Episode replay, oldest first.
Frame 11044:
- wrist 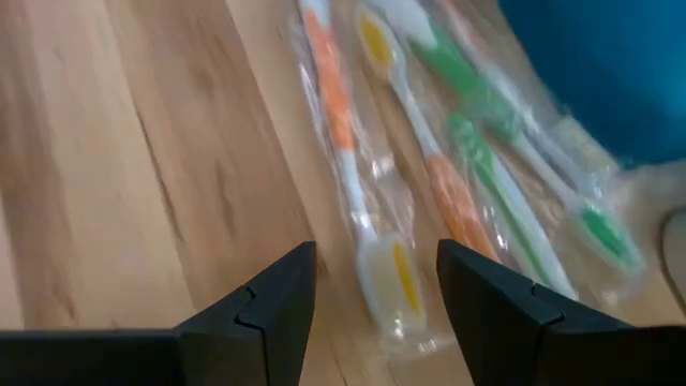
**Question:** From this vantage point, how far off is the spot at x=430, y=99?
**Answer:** 141 mm

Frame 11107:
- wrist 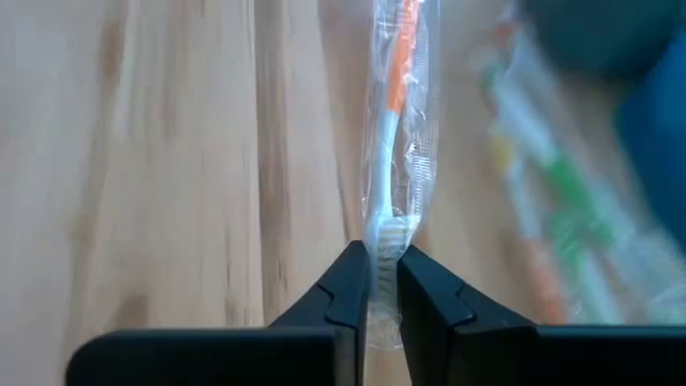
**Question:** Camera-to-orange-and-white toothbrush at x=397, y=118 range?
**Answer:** 106 mm

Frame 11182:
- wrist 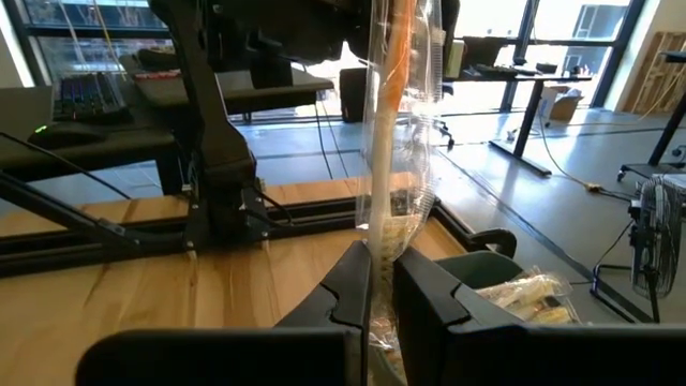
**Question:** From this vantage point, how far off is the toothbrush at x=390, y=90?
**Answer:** 108 mm

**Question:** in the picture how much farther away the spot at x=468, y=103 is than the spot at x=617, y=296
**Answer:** 2263 mm

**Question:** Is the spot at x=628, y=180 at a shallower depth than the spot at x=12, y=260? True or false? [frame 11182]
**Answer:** false

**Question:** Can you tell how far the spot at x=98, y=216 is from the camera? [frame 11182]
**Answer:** 583 mm

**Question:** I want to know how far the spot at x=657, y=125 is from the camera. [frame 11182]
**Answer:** 4192 mm

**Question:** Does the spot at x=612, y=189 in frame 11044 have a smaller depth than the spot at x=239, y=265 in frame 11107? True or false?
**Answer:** true

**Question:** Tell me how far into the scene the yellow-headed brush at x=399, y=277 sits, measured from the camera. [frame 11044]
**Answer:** 119 mm

